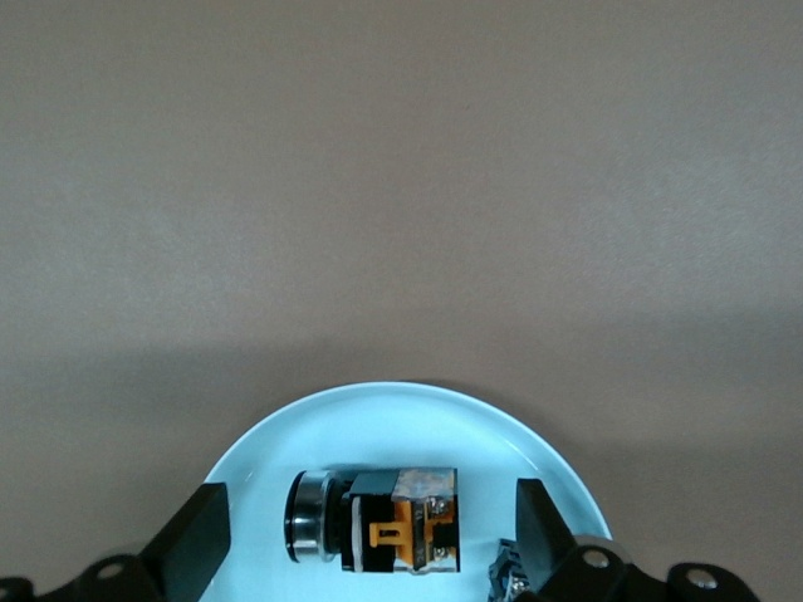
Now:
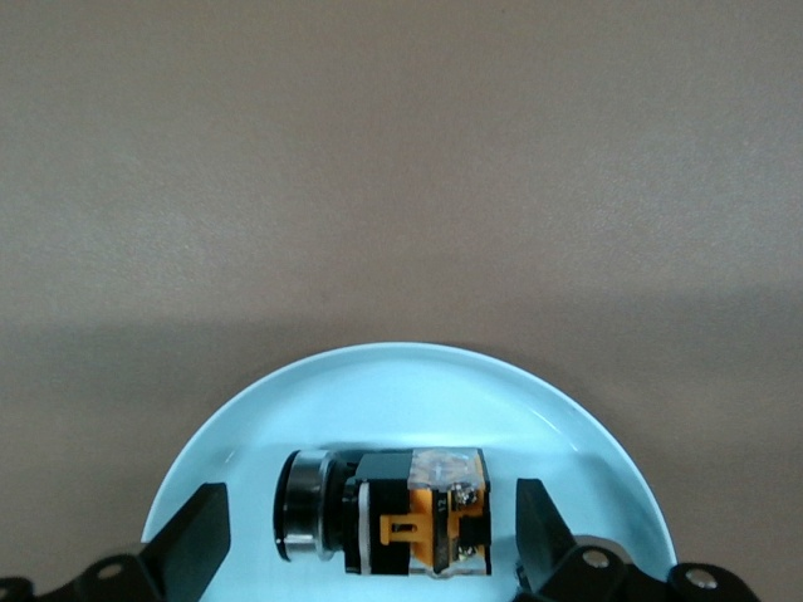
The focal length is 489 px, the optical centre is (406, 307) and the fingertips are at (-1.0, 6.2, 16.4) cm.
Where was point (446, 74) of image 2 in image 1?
[423, 159]
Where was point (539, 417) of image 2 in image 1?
[506, 442]
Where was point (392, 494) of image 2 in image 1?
[379, 505]
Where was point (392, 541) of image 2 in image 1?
[380, 544]
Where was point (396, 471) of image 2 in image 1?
[383, 487]
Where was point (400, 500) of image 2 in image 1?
[386, 511]
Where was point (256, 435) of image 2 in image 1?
[271, 458]
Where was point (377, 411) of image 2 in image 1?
[371, 438]
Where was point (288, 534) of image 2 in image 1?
[296, 540]
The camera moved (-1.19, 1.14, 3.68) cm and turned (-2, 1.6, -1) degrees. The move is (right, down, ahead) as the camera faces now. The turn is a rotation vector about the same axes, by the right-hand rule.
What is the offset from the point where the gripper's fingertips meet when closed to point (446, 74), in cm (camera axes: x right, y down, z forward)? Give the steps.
Same point in image 1: (423, 159)
Lens distortion: small
Corrected for the turn = (423, 159) rotated by (2, -1.6, 1) degrees = (412, 140)
Shift in y = 140 - 74 = 66 px
Pixels from centre = 140 - 307 = -167 px
Depth = (focal length * move down - pixels from centre * move ahead) / shift = (489 * 1.14 - (-167) * 3.68) / 66 = (557.46 - (-614.56)) / 66 = 1172.02 / 66 = 17.8 cm
Right of the camera = (x - centre x) * depth / focal length = (446 - 406) * 17.8 / 489 = 1.5 cm
Down from the camera = (y - centre y) * depth / focal length = (74 - 307) * 17.8 / 489 = -8.5 cm
Offset = (right, down, depth) - fingertips = (1.5, -8.5, 17.8) - (-1.0, 6.2, 16.4) = (2.5, -14.7, 1.4) cm
Is that point where the fingertips would close? no
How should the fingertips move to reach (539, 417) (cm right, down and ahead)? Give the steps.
Same point in image 1: (506, 442)
Lens distortion: small
Corrected for the turn = (506, 442) rotated by (2, -1.6, 1) degrees = (489, 425)
Shift in x = 489 - 539 = -50 px
Pixels from centre = 489 - 406 = 83 px
Depth = (focal length * move right - pixels from centre * move ahead) / shift = (489 * (-1.19) - 83 * 3.68) / (-50) = (-581.91 - 305.44) / (-50) = -887.35 / (-50) = 17.7 cm
Right of the camera = (x - centre x) * depth / focal length = (539 - 406) * 17.7 / 489 = 4.8 cm
Down from the camera = (y - centre y) * depth / focal length = (417 - 307) * 17.7 / 489 = 4.0 cm
Offset = (right, down, depth) - fingertips = (4.8, 4.0, 17.7) - (-1.0, 6.2, 16.4) = (5.8, -2.2, 1.3) cm
Is that point where the fingertips would close? no
